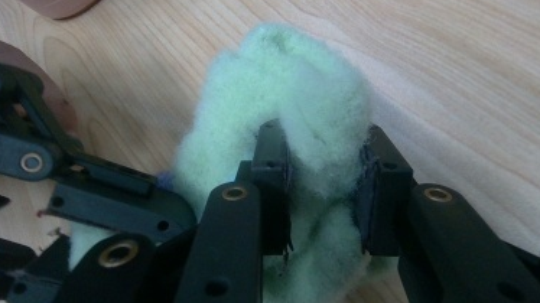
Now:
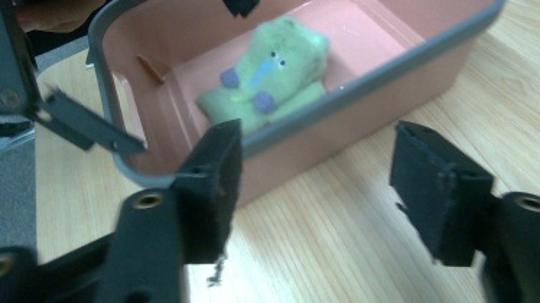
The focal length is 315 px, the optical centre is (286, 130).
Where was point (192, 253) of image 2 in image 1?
on the gripper
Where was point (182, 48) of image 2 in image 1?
out of view
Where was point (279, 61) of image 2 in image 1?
out of view
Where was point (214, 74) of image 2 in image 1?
out of view
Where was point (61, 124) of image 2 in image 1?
moved
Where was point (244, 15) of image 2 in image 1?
moved
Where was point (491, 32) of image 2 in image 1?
out of view
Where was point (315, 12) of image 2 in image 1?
out of view
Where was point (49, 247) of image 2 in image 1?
out of view
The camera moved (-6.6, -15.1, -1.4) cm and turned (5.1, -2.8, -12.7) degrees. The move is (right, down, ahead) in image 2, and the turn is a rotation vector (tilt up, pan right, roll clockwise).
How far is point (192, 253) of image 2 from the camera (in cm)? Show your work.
In image 1: it moves with the camera, so can't triangulate
Estimated depth ≈ 7.6 cm
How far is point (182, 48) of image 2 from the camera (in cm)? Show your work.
In image 1: out of view, so can't triangulate
Estimated depth ≈ 31.7 cm
